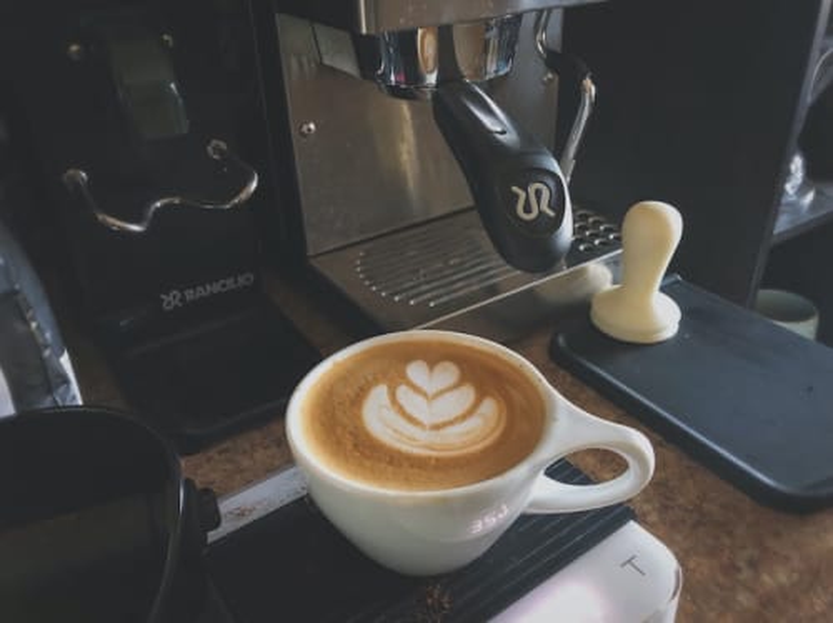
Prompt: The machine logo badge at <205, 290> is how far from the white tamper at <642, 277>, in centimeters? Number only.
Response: 23

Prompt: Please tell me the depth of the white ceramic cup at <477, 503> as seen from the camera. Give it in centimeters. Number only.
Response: 44

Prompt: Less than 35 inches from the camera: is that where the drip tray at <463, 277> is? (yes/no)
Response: yes

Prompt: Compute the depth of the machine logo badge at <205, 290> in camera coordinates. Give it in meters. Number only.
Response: 0.61

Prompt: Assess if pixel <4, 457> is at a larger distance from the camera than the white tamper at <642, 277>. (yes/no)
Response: no

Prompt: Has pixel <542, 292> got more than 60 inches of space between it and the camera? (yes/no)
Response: no

